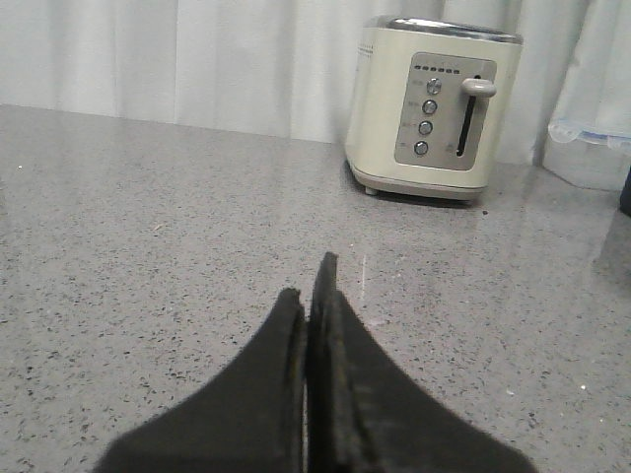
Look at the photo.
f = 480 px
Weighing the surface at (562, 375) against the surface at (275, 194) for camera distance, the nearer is the surface at (562, 375).
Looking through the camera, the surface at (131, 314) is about 28 cm away.
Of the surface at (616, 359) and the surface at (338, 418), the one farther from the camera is the surface at (616, 359).
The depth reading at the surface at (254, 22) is 70 cm.
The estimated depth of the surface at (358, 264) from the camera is 37 cm.
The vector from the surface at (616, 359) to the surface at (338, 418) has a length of 29 cm.
